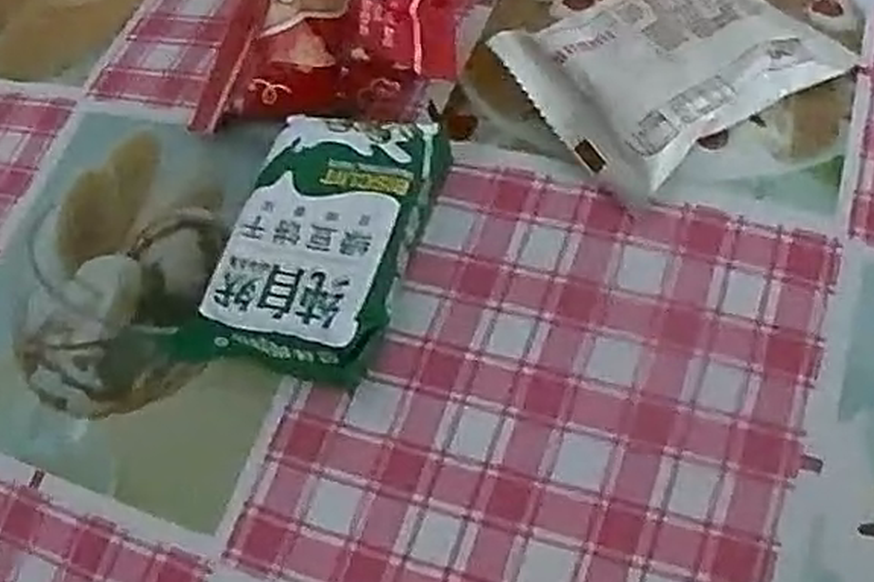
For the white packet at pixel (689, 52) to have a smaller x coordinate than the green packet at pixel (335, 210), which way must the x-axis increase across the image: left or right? left
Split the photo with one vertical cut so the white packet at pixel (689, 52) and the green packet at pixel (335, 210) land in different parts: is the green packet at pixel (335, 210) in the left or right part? left
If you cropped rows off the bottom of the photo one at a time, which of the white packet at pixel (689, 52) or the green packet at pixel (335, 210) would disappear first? the green packet
